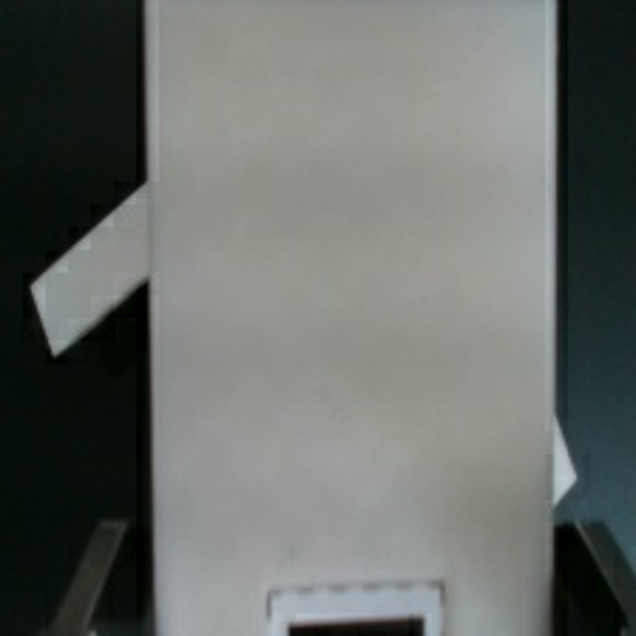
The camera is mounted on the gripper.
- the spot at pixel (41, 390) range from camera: 234mm
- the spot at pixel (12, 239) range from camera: 227mm
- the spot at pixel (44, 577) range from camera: 243mm
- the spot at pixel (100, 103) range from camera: 221mm
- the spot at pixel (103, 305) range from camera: 200mm
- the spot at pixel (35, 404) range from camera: 234mm
